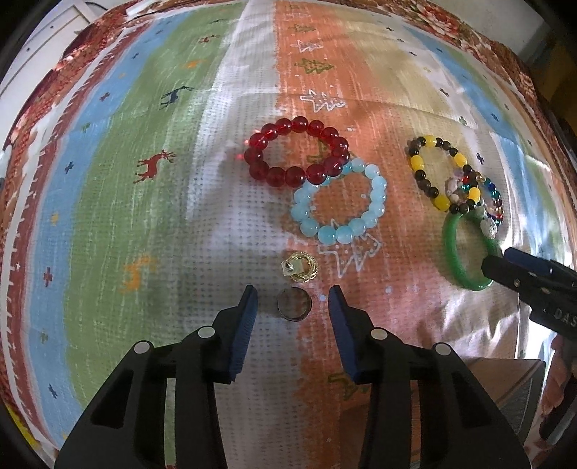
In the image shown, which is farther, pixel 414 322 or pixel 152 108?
pixel 152 108

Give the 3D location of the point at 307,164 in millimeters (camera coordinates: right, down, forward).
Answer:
(11, -53, 154)

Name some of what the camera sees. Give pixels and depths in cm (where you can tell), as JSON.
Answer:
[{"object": "red translucent bead bracelet", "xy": [296, 152]}, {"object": "small dark round metal ring", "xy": [294, 307]}, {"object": "pale blue glass-bead bracelet", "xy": [339, 202]}, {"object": "tag", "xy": [300, 270], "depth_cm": 13.1}]

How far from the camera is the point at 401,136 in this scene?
0.563 ft

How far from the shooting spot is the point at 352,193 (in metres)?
0.15

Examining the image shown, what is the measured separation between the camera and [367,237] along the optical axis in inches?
5.58

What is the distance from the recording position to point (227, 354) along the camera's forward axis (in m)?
0.07

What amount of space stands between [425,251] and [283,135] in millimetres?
139

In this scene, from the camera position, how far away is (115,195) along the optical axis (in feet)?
0.43

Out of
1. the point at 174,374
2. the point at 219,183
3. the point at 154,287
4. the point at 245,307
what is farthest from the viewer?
the point at 219,183

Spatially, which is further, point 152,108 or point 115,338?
point 152,108

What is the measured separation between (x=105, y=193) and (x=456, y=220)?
0.962 ft

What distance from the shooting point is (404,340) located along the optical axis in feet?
0.41

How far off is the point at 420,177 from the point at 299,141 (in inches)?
4.10

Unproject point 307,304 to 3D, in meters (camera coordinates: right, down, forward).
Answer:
(0.009, 0.038, 0.125)

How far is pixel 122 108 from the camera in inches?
6.22

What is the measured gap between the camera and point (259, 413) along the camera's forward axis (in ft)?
0.33

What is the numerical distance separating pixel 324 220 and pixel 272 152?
0.06 metres
